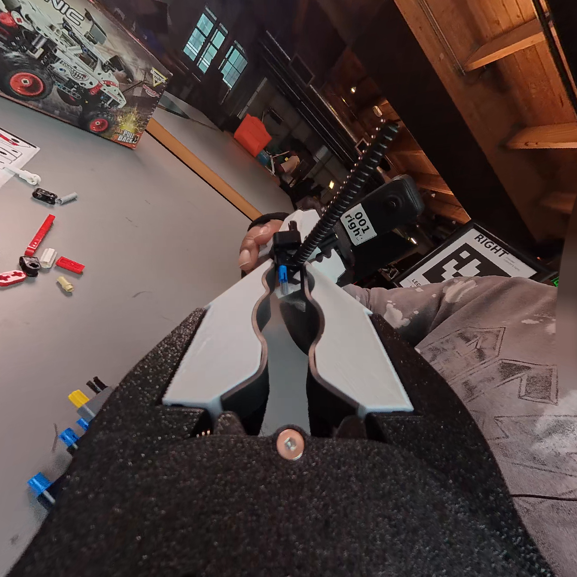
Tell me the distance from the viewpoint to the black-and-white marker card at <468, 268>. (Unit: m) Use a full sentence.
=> The black-and-white marker card at <468, 268> has a depth from the camera of 0.708m.
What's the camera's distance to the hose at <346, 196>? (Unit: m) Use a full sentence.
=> The hose at <346, 196> is at a depth of 0.102m.
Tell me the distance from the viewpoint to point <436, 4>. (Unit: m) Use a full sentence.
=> Point <436, 4> appears at a camera distance of 2.823m.
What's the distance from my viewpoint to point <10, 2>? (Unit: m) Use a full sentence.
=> The distance from the camera to point <10, 2> comes out to 0.235m.
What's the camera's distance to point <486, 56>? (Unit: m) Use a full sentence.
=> In this image, the depth of point <486, 56> is roughly 2.743m.
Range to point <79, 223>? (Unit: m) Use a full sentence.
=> Point <79, 223> appears at a camera distance of 0.233m.
